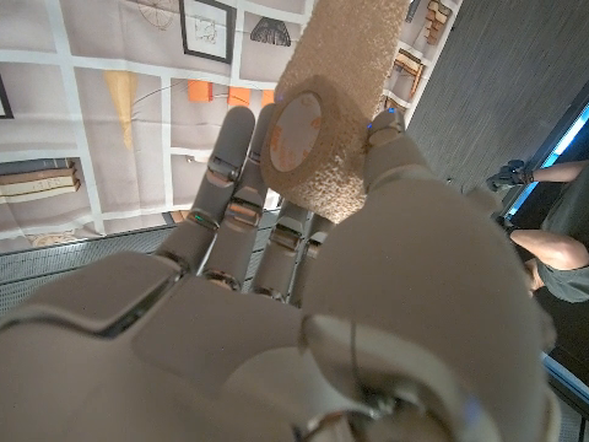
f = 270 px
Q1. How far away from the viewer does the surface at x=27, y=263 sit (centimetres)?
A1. It's about 132.0 centimetres away.

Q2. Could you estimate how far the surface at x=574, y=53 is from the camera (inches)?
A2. It's about 55.3 inches away.

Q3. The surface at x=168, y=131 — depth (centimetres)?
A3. Depth: 61.9 centimetres.

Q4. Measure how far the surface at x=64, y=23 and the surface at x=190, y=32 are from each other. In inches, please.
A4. Somewhere around 8.3 inches.

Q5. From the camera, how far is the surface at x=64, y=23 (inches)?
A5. Approximately 16.8 inches.

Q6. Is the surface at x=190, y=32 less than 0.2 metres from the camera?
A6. No

